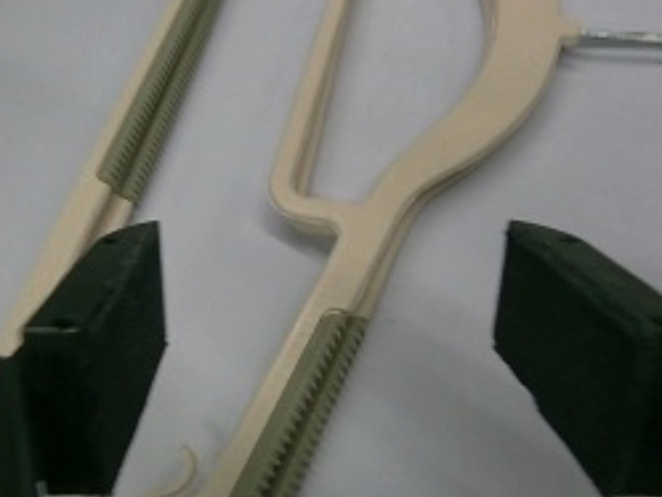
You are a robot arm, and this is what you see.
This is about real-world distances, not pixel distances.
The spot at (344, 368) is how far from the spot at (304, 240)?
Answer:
~3.8 cm
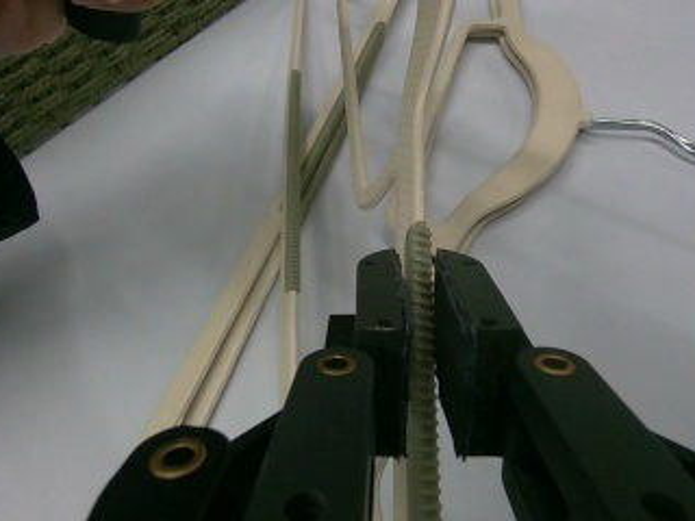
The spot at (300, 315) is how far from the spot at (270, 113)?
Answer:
~14.0 cm
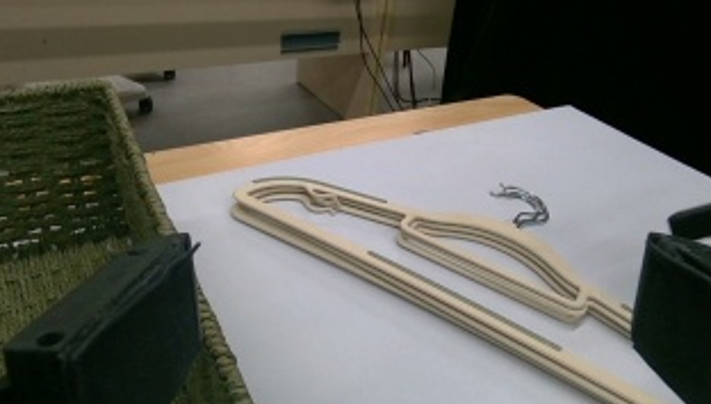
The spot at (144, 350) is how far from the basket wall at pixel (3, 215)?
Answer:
~33.3 cm
